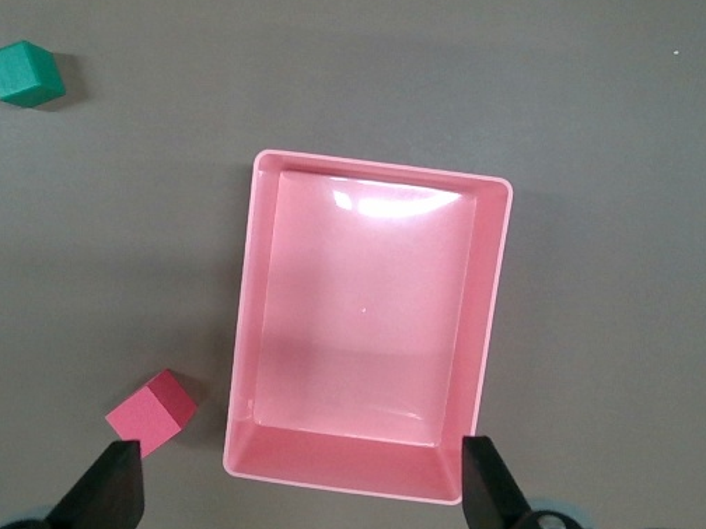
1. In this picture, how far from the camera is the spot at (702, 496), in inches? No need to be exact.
25 inches
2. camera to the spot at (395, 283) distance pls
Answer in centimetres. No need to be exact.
60 centimetres
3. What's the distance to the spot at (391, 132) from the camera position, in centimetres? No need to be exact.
59 centimetres
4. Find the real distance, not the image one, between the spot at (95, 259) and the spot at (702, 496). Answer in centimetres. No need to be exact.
74 centimetres
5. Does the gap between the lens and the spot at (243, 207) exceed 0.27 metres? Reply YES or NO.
YES
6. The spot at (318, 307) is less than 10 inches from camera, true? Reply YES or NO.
NO
